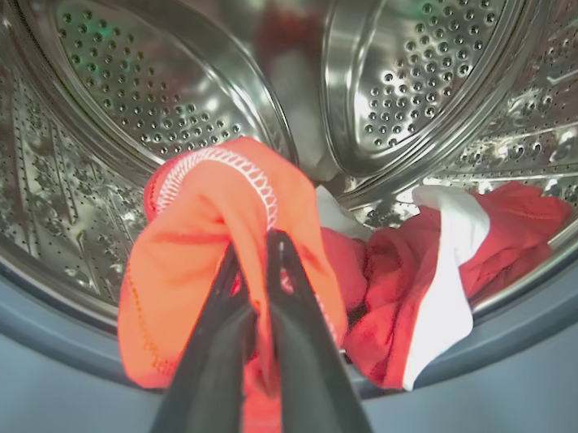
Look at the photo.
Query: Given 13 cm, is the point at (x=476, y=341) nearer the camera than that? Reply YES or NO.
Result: NO
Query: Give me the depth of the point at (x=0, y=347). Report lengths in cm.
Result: 17.0
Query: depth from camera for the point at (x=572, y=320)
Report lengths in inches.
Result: 6.2
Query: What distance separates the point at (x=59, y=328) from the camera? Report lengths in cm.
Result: 19.7
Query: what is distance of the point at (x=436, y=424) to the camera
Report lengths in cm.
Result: 17.3
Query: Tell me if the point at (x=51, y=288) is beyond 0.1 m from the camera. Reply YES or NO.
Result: YES
